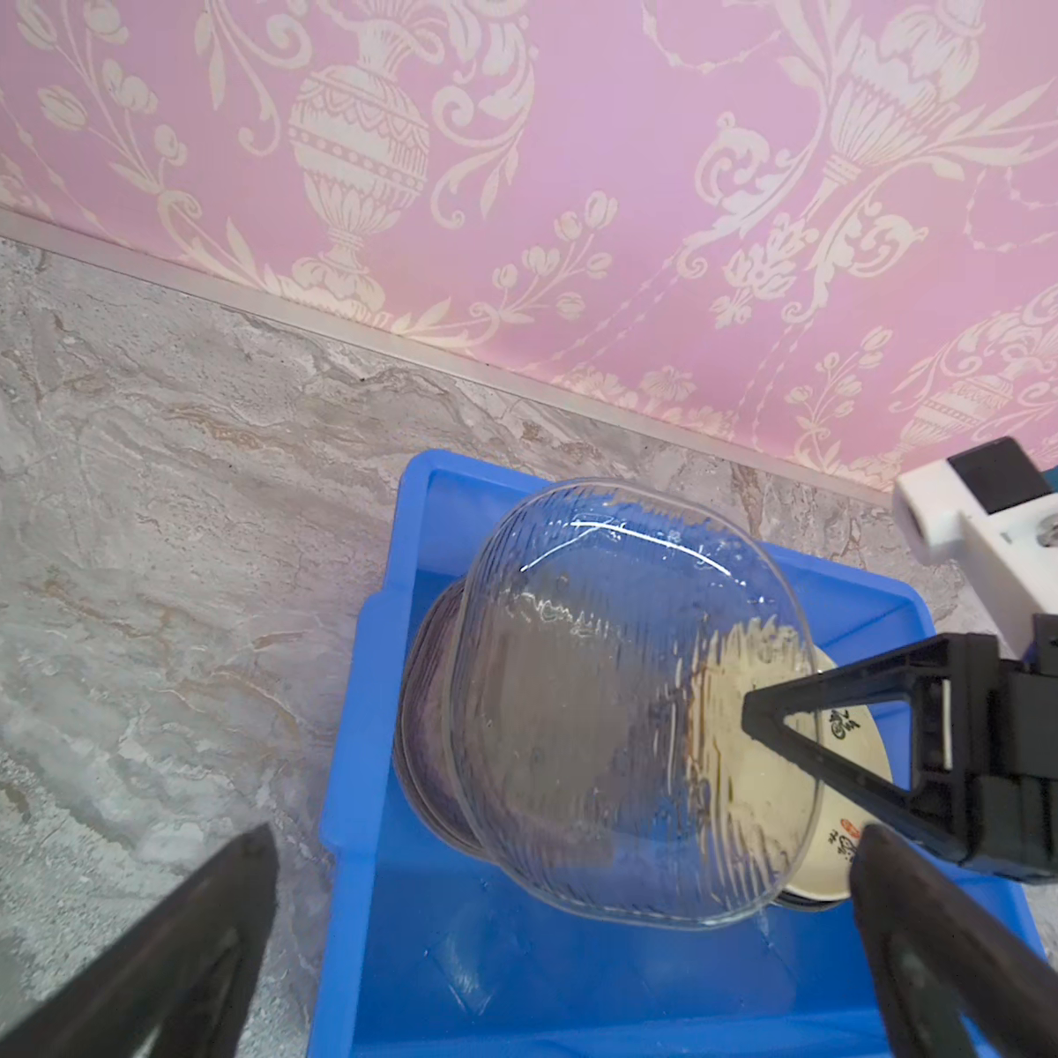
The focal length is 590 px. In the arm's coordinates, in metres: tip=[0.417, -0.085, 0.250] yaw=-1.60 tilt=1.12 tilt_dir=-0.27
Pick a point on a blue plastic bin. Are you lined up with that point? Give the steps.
Blue plastic bin: at (467, 972)
Going straight down, the gripper lands at: (336, 919)
Gap right in the image ≈ 0.062 m
Gap up in the image ≈ -0.018 m
Image right, in the arm's axes = (cos(yaw), sin(yaw)) = (cos(-1.60), sin(-1.60)) = (-0.029, -1.000)
Image up, in the arm's axes = (-sin(yaw), cos(yaw)) = (1.000, -0.029)
Move = gap right × image right + gap up × image up = 0.062 × (-0.029, -1.000) + (-0.018) × (1.000, -0.029) = (-0.020, -0.061) m
New position = tip + move = (0.417, -0.085) + (-0.020, -0.061) = (0.397, -0.146) m
Length of the move = √((-0.020)² + (-0.061)²) = 0.064 m
Lined up (within 0.02 m)? 0.064 ≥ 0.02, so no
